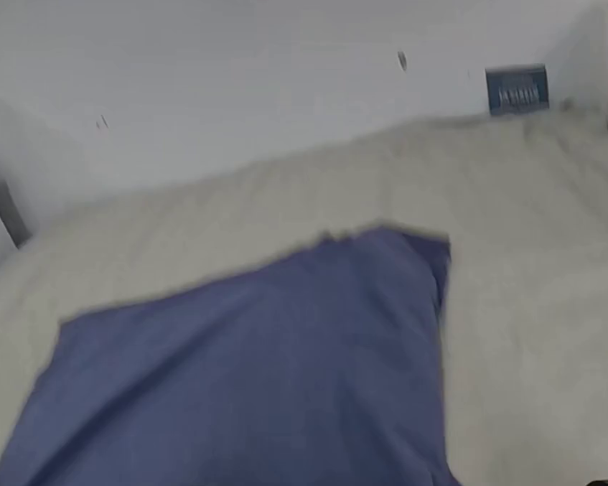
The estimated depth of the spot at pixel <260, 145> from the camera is 1.248 m.
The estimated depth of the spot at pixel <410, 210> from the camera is 0.608 m.
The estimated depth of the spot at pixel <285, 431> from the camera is 0.339 m.
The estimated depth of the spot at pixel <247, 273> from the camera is 0.580 m.
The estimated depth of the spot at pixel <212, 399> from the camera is 0.404 m.
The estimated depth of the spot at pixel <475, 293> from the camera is 0.406 m.
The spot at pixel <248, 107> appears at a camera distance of 1.197 m.
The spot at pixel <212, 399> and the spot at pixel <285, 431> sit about 0.103 m from each other.
